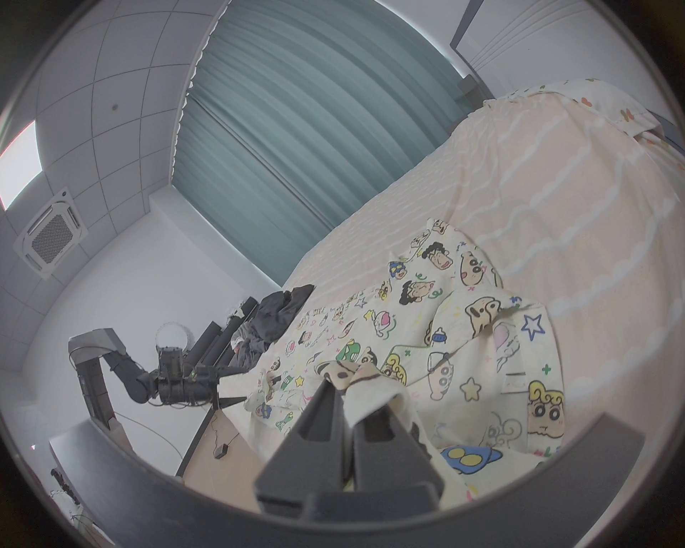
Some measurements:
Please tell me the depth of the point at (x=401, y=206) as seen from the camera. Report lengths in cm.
67.5

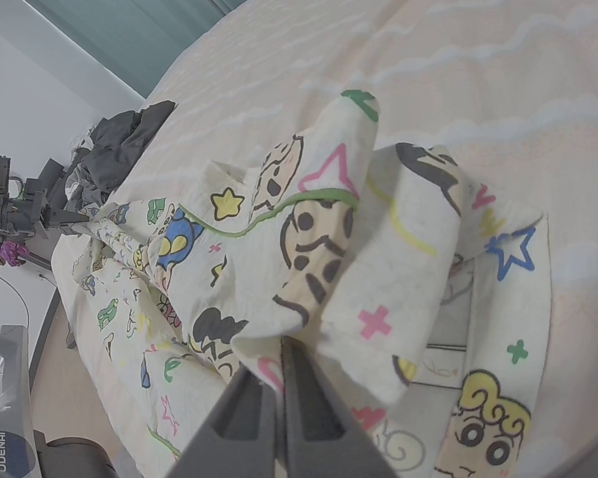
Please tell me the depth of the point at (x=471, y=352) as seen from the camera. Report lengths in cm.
8.6

